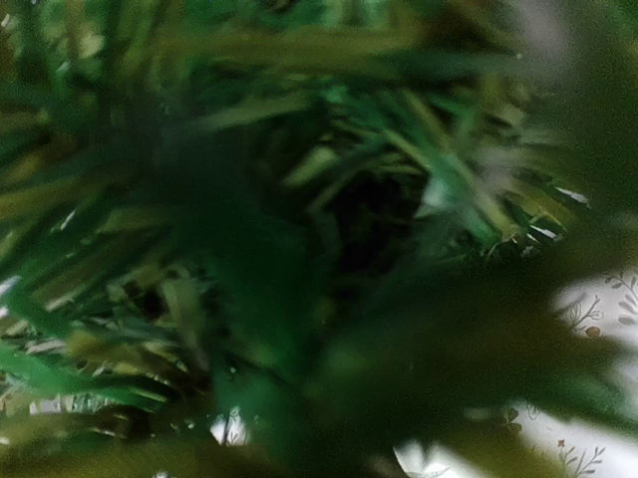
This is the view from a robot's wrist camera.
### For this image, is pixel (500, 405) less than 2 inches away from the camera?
No.

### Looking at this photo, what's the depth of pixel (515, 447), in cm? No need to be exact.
Around 12 centimetres.

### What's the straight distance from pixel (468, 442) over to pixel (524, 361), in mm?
Around 51 millimetres.

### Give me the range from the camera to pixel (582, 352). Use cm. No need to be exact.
Around 13 centimetres.

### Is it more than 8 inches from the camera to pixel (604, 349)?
No.

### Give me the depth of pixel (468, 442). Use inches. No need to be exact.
Around 5 inches.

